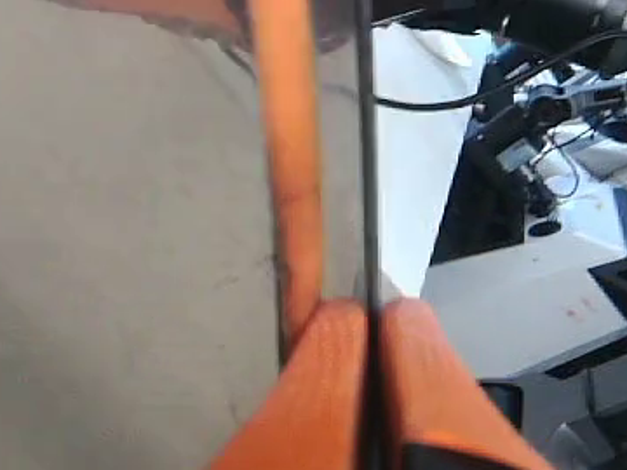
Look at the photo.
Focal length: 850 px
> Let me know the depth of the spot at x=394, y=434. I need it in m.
0.09
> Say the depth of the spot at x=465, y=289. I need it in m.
1.68
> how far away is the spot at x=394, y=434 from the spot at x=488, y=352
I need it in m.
1.71
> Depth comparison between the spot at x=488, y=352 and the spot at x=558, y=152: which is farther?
spot at x=488, y=352
